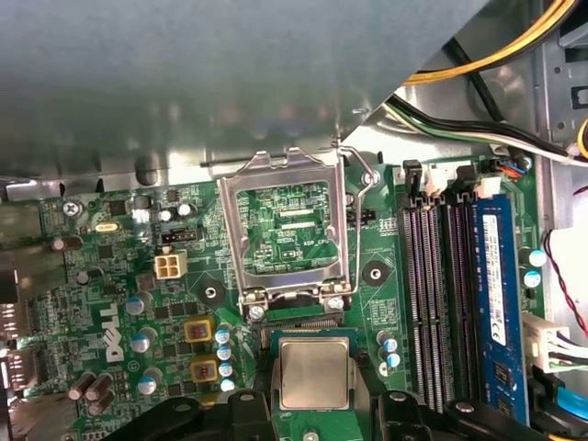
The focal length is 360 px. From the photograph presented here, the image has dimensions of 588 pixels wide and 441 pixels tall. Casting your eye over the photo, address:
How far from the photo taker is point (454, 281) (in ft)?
0.54

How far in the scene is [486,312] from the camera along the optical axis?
16.0 centimetres

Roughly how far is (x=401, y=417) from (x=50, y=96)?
0.351 ft

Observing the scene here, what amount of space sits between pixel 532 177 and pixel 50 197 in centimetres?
22.6

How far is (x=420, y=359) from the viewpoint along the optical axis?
0.553 ft

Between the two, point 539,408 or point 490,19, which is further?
point 490,19

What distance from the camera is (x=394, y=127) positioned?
173mm

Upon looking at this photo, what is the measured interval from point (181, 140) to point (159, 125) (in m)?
0.02

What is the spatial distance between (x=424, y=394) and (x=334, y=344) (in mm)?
56

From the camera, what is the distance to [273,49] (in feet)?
0.17

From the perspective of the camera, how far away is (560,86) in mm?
173

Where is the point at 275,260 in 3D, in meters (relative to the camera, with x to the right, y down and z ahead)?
(-0.009, 0.016, 0.166)

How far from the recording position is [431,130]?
15.9 cm

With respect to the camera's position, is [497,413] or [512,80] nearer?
[497,413]

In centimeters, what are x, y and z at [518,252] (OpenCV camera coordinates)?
(10.4, 1.3, 16.8)

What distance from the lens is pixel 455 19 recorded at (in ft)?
0.16

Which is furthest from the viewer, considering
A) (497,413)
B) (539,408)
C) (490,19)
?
(490,19)
